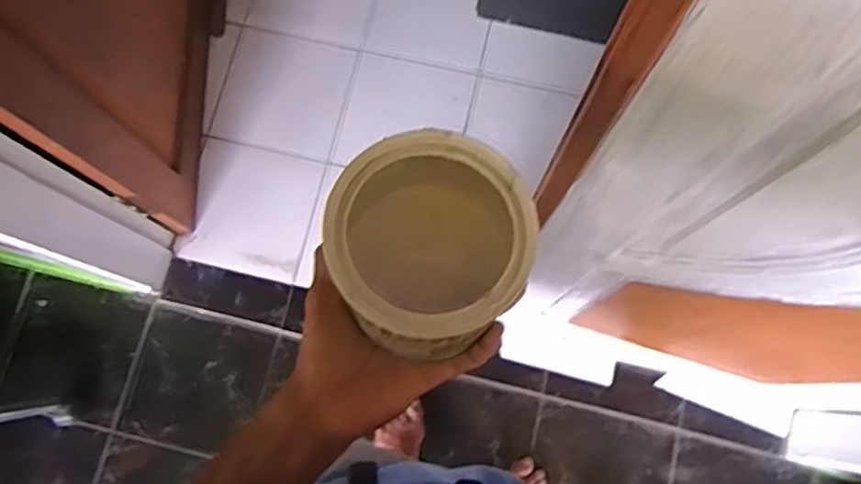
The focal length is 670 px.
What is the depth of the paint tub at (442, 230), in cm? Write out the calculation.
Opposite edges: (429, 128), (430, 360)
Physical size ~ 13.4 cm
Size in pixels = sqrt((430 - 429)**2 + (360 - 128)**2) = 232 px
Distance from the camera = focal length * physical size / size in pixels = 670 * 13.4 / 232 = 38.7 cm
